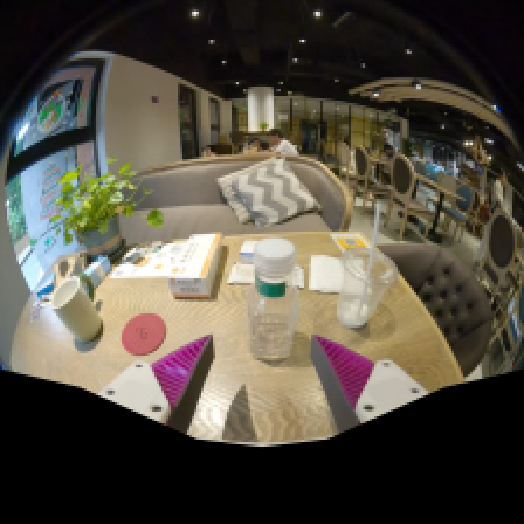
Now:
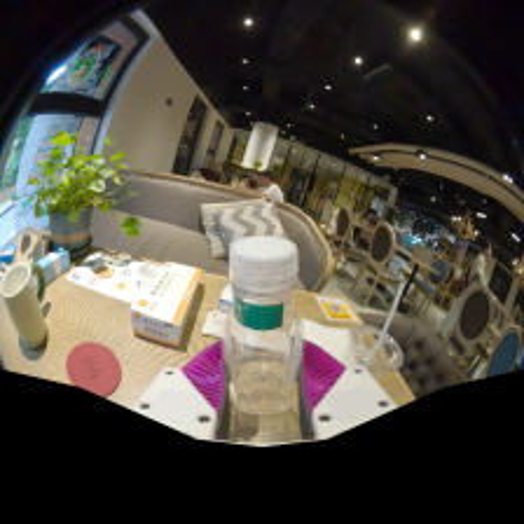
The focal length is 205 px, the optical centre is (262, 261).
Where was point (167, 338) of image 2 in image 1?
[199, 291]
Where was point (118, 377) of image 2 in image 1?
[164, 332]
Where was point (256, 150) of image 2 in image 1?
[258, 114]
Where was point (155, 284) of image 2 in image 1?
[183, 254]
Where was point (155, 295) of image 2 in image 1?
[184, 262]
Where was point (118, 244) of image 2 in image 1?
[150, 236]
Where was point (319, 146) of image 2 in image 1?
[318, 93]
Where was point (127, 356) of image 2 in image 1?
[170, 315]
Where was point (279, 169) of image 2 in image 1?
[287, 124]
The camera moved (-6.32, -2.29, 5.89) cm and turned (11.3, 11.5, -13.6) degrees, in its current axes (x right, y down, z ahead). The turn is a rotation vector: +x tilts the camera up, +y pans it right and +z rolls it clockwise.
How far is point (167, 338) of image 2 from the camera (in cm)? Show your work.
Same point in image 1: (199, 291)
Lens distortion: too large to triangulate
Depth by eye ≈ 24.4 cm
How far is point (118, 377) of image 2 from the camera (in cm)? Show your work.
Same point in image 1: (164, 332)
Lens distortion: too large to triangulate
Depth by eye ≈ 16.7 cm
